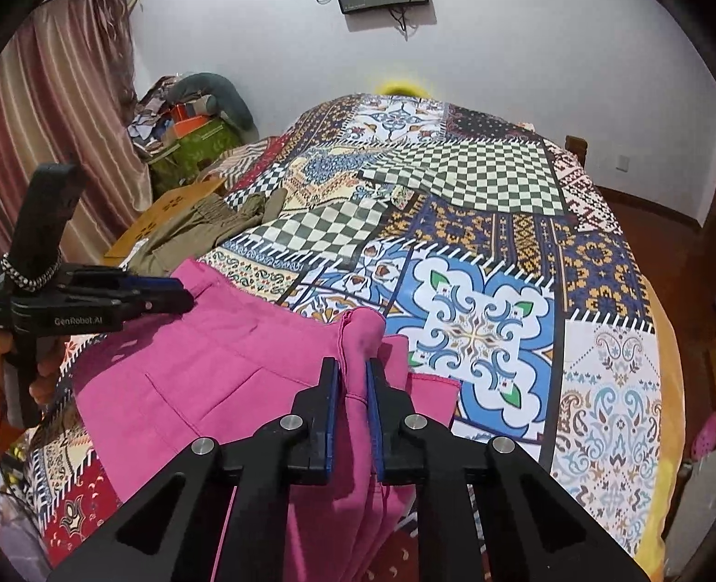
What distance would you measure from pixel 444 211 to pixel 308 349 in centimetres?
23.9

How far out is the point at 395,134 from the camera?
490 millimetres

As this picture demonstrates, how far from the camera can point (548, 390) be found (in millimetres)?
150

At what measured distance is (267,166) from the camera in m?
0.53

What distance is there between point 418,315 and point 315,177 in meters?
0.28

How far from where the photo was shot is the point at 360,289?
0.740 feet

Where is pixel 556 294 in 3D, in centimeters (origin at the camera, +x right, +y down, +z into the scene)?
(16.6, 0.2, 19.5)

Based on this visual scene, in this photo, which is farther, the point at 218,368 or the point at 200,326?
the point at 200,326

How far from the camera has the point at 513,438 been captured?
0.14 m

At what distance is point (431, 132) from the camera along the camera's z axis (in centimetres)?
46.7

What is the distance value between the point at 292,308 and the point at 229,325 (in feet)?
0.18

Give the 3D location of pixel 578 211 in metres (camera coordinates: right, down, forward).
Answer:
(0.266, -0.097, 0.256)

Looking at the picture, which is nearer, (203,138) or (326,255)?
(326,255)

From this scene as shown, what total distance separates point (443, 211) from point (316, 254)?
157 mm

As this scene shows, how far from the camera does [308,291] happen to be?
0.23 m

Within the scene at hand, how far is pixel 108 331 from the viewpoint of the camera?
0.12m

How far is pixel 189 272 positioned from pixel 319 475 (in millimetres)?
217

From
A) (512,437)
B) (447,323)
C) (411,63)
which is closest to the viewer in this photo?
(512,437)

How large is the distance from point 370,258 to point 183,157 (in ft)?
4.94

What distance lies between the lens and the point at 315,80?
117.0 cm

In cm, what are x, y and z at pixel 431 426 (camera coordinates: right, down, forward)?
(2.2, 3.9, 7.5)

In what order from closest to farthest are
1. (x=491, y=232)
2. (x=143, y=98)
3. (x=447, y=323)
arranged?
(x=447, y=323)
(x=491, y=232)
(x=143, y=98)

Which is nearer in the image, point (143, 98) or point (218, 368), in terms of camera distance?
point (218, 368)
